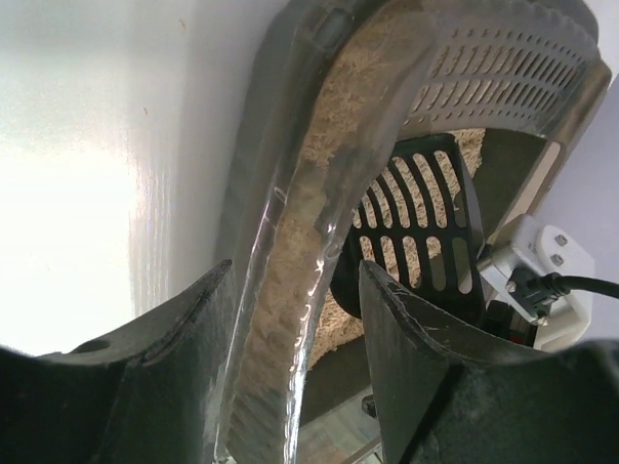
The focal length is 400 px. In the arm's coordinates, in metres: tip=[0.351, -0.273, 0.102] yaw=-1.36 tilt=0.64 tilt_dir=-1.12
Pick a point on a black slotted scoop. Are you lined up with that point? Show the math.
Black slotted scoop: at (425, 238)
Going straight down, the gripper lands at: (254, 224)
Offset right in the image ≈ 0.096 m
Offset up in the image ≈ -0.048 m
Image right, in the arm's axes = (cos(yaw), sin(yaw)) = (cos(-1.36), sin(-1.36)) = (0.209, -0.978)
Image up, in the arm's axes = (-sin(yaw), cos(yaw)) = (0.978, 0.209)
Move = offset right × image right + offset up × image up = 0.096 × (0.209, -0.978) + (-0.048) × (0.978, 0.209) = (-0.027, -0.104) m
Target = tip + move = (0.351, -0.273) + (-0.027, -0.104) = (0.324, -0.377) m
Distance to move = √((-0.027)² + (-0.104)²) = 0.107 m
Lined up (within 0.02 m)? 0.107 ≥ 0.02, so no
